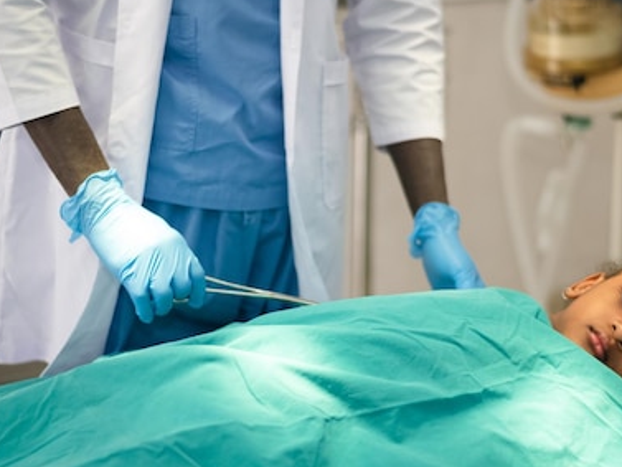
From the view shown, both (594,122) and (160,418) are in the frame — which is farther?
(594,122)

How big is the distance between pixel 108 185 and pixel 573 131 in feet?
4.69

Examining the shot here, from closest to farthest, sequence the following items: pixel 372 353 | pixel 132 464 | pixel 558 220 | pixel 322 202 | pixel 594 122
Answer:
pixel 132 464
pixel 372 353
pixel 322 202
pixel 558 220
pixel 594 122

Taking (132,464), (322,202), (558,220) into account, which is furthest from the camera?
(558,220)

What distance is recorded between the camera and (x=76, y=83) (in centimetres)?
167

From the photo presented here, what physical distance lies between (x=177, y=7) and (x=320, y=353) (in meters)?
0.50

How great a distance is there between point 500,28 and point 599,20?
2.60 ft

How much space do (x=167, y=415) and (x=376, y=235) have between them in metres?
2.03

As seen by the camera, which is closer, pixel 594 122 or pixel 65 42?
pixel 65 42

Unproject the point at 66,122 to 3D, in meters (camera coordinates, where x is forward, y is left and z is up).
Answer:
(1.55, 0.30, 0.14)

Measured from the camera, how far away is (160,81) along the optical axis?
1.63 meters

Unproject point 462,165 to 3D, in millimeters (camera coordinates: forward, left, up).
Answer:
(3359, -413, 184)

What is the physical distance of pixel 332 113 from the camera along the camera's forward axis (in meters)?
1.75

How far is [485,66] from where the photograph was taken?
330 centimetres

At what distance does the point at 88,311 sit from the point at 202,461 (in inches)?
17.6

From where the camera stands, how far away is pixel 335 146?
1768 millimetres

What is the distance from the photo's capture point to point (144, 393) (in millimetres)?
1371

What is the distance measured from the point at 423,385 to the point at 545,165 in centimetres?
220

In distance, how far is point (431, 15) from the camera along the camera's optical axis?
1852mm

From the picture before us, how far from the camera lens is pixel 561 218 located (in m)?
2.92

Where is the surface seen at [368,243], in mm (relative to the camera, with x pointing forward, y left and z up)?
(2895, -135, -23)

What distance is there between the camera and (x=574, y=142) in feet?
8.93

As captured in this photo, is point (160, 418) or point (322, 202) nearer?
point (160, 418)
